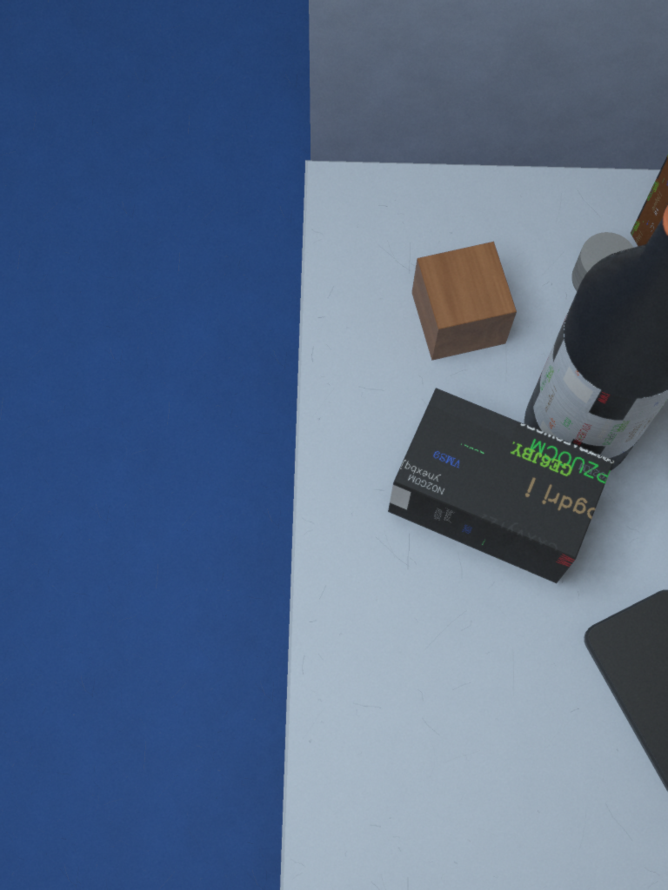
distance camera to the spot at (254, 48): 189.0 cm
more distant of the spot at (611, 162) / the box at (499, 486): the spot at (611, 162)
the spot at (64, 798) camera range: 153.7 cm
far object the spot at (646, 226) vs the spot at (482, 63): the spot at (482, 63)
